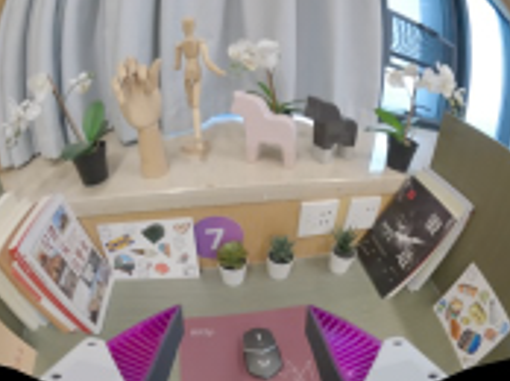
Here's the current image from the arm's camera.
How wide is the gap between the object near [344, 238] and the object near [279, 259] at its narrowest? 9.5 cm
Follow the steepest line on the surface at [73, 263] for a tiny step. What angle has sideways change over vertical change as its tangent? 13 deg
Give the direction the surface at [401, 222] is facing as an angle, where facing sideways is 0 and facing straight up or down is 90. 28 deg
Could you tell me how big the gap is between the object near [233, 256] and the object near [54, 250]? 25.2 cm
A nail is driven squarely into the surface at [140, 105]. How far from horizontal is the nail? 9 deg
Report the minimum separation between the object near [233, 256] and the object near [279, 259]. 4.8 cm
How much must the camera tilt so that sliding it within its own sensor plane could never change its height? 59 deg
